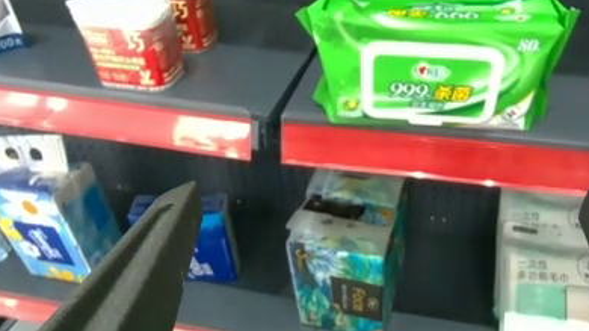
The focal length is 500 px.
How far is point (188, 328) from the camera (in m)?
0.743
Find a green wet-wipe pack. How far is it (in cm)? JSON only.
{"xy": [434, 59], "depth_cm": 40.1}
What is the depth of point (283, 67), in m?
0.541
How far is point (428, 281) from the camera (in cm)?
83.0
